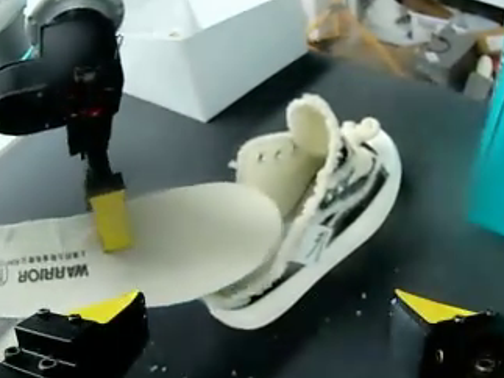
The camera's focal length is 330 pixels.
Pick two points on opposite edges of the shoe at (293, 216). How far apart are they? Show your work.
Actual size: about 13.3 cm
Endpoints: (238, 154), (336, 265)
Apparent size = sqrt((336 - 238)^2 + (265 - 154)^2) = 148 px
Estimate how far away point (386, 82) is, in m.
0.53
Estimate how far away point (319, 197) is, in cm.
23.2
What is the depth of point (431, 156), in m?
0.39
